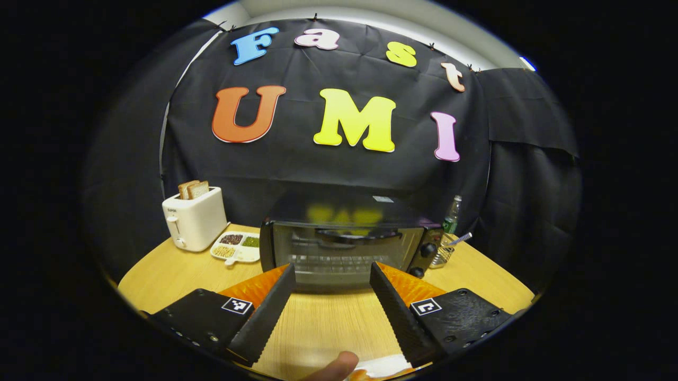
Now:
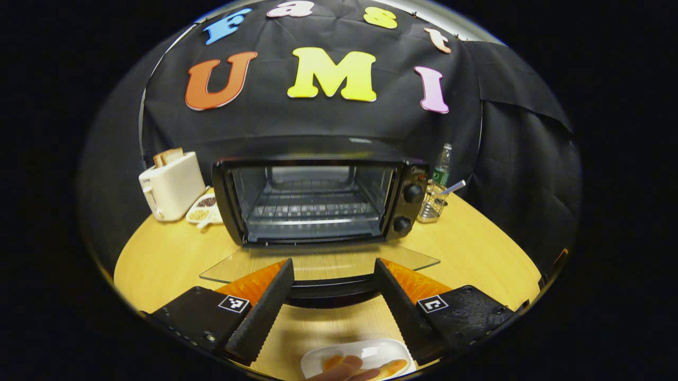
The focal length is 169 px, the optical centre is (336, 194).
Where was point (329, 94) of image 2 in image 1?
[352, 143]
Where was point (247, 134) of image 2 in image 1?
[272, 176]
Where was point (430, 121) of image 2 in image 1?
[442, 170]
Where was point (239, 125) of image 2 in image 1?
[265, 165]
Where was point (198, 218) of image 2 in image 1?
[223, 254]
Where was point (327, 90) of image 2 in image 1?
[350, 139]
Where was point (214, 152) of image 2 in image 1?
[238, 189]
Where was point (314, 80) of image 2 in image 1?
[339, 127]
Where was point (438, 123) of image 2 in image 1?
[449, 171]
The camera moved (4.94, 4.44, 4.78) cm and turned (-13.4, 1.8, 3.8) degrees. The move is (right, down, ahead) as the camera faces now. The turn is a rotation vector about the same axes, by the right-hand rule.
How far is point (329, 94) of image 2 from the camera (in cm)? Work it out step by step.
In image 1: (352, 143)
Lens distortion: too large to triangulate
Estimated depth ≈ 51.3 cm
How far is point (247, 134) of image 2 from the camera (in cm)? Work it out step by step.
In image 1: (272, 176)
Lens distortion: too large to triangulate
Estimated depth ≈ 49.9 cm
